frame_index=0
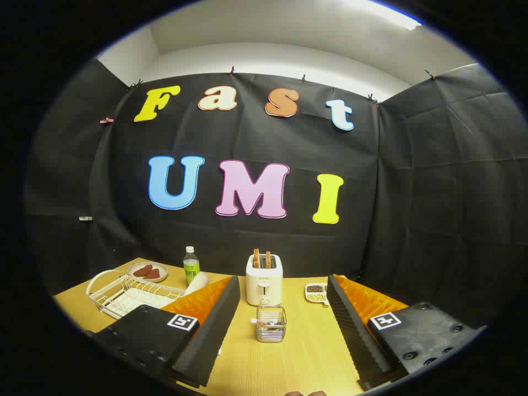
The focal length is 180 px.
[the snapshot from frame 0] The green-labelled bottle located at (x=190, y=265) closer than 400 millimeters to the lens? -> no
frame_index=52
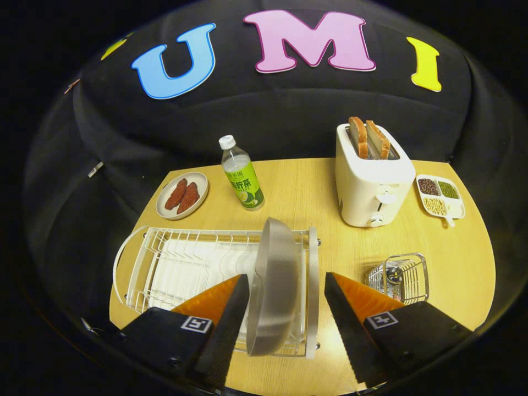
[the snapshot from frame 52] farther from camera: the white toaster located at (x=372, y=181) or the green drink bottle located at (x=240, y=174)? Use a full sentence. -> As for the white toaster located at (x=372, y=181) and the green drink bottle located at (x=240, y=174), the farther away is the green drink bottle.
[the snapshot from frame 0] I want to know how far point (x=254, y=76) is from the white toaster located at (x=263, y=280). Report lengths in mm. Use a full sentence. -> The distance separating point (x=254, y=76) and the white toaster located at (x=263, y=280) is roughly 1301 millimeters.
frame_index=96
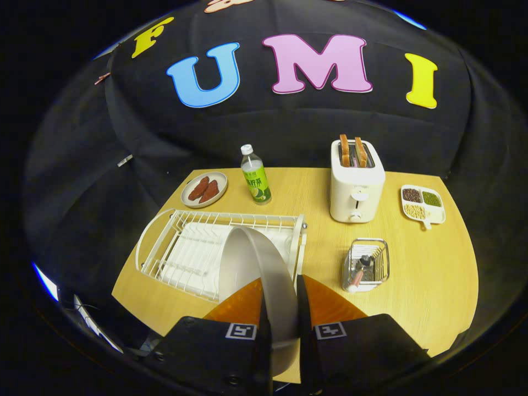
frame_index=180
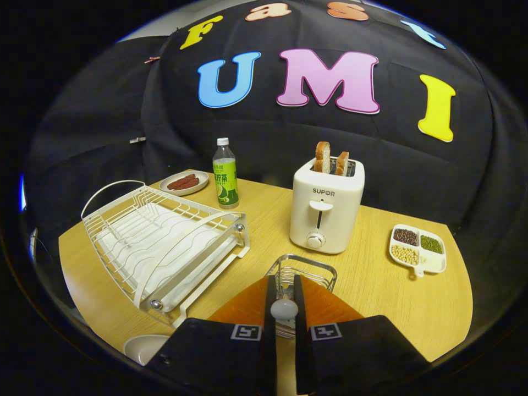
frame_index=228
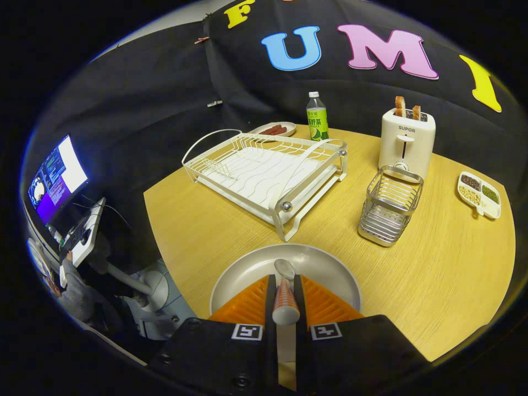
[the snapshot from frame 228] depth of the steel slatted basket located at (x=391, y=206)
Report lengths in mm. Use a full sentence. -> The steel slatted basket located at (x=391, y=206) sits 180 millimeters from the camera.
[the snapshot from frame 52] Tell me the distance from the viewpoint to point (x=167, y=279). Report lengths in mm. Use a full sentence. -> The depth of point (x=167, y=279) is 342 millimeters.
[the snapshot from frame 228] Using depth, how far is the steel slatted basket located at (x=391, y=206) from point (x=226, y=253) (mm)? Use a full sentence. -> Measured in 3D, the distance from the steel slatted basket located at (x=391, y=206) to point (x=226, y=253) is 274 millimeters.
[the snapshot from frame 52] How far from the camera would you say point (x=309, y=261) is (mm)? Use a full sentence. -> The depth of point (x=309, y=261) is 211 millimeters.
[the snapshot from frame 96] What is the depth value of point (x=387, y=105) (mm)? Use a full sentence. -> Looking through the camera, point (x=387, y=105) is about 451 millimeters away.
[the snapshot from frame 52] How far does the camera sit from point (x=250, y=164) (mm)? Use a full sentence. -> Along the camera's viewing axis, point (x=250, y=164) is 365 millimeters out.
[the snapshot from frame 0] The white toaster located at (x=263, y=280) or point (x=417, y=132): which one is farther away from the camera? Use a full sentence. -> Comparing the white toaster located at (x=263, y=280) with point (x=417, y=132), the object at greater depth is point (x=417, y=132).
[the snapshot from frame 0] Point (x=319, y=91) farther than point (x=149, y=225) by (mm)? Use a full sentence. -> The depth gap between point (x=149, y=225) and the farther point (x=319, y=91) is 175 millimeters.
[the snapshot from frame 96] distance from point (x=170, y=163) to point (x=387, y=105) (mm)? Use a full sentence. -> distance from point (x=170, y=163) to point (x=387, y=105) is roughly 1047 millimeters
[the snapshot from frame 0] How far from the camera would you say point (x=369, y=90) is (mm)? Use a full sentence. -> Along the camera's viewing axis, point (x=369, y=90) is 1094 millimeters out.
